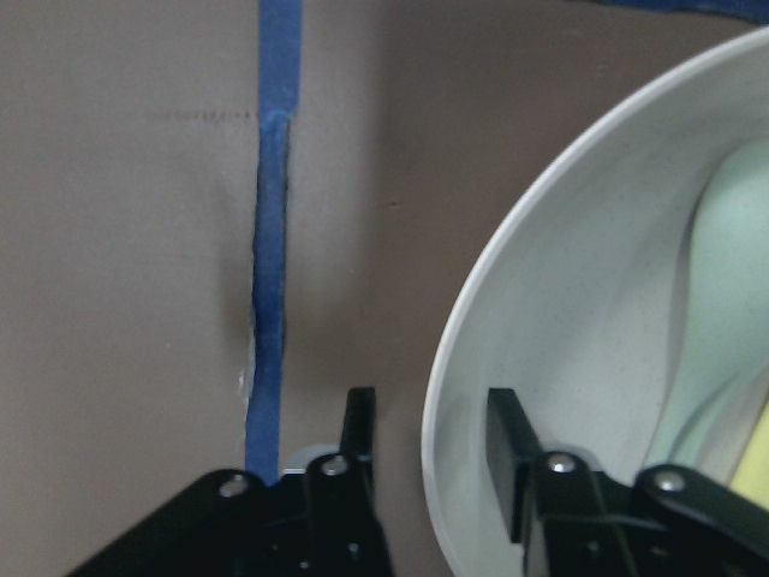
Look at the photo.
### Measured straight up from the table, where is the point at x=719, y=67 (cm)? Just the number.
2.7

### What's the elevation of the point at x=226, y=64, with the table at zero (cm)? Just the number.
0.0

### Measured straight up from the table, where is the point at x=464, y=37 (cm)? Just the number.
0.0

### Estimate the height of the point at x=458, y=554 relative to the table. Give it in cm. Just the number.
2.7

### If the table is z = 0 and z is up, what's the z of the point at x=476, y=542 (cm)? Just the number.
2.2

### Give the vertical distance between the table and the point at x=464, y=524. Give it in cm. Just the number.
2.2

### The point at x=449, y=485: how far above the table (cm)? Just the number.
2.2

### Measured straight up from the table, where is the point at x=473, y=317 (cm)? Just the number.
1.6

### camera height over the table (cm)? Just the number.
14.9

